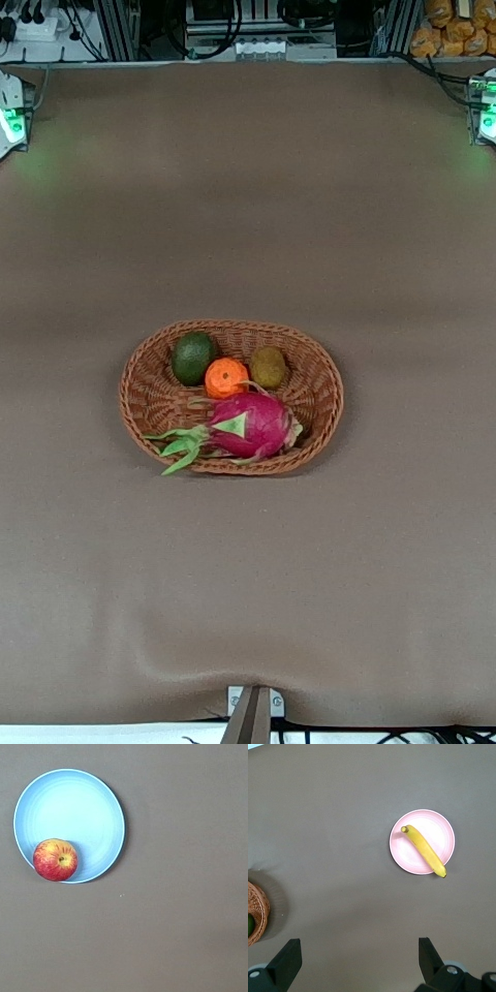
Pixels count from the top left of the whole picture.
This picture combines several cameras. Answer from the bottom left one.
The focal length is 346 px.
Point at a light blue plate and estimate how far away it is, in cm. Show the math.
Location: (71, 808)
Opposite edges: (19, 800), (120, 849)
Apparent span = sqrt((120 - 19)^2 + (849 - 800)^2) = 112 px
Actual span: about 20.0 cm
Depth = focal length * actual span / apparent span = 346 * 20.0 / 112 = 61.8 cm
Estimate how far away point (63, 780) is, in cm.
60.7
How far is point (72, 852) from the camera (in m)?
0.604
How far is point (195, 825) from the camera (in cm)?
62.6
